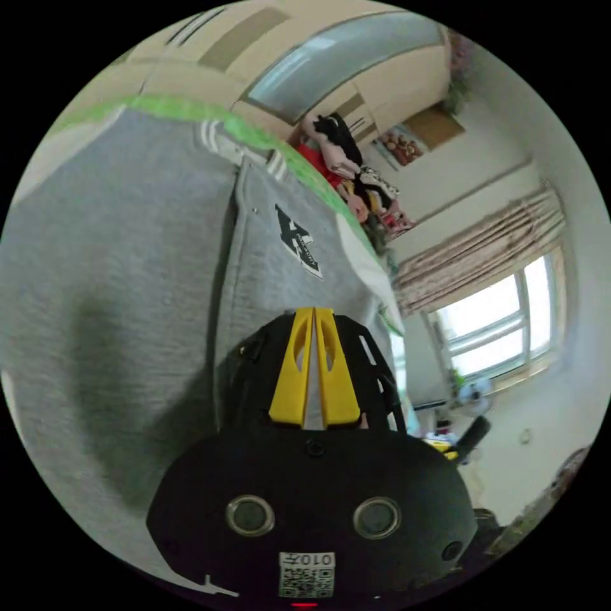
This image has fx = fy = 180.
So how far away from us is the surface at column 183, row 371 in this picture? 0.107 meters or so.
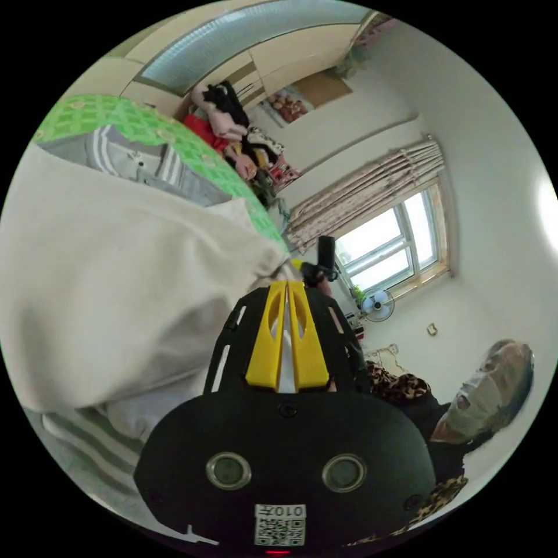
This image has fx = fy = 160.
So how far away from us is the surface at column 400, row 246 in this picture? 2.533 meters or so.
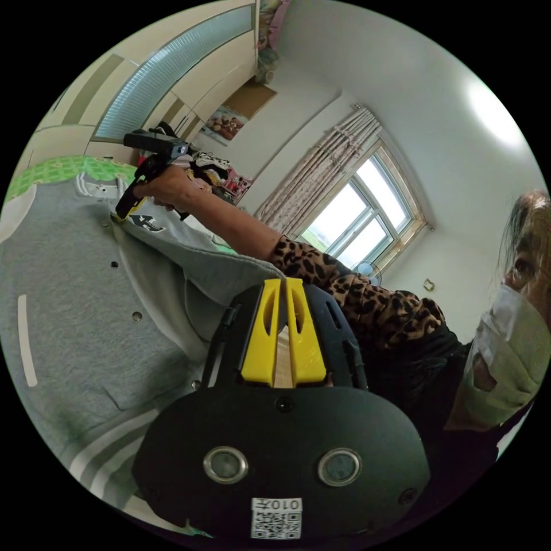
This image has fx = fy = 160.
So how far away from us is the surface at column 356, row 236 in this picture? 2.842 meters or so.
